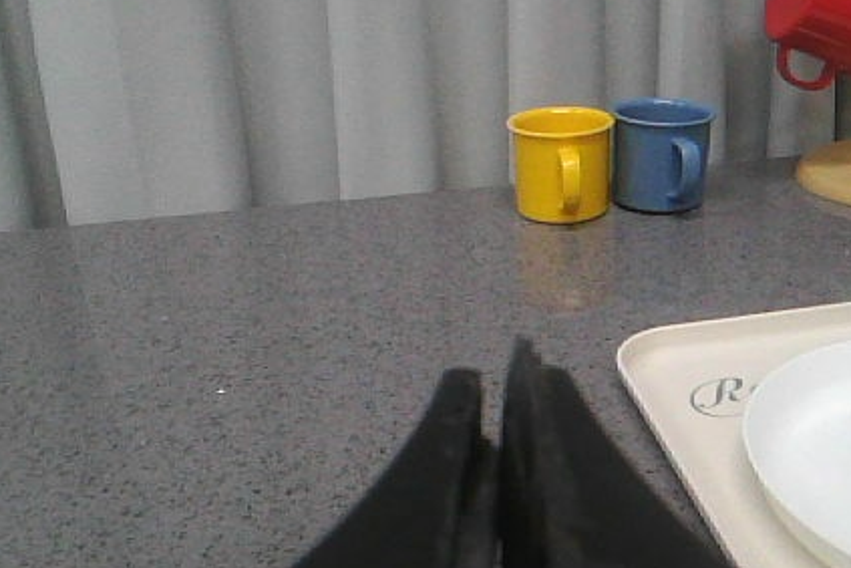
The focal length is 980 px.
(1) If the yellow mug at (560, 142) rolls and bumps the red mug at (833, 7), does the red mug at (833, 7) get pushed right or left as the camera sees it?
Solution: right
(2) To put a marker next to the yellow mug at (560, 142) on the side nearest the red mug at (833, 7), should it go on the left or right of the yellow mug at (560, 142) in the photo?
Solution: right
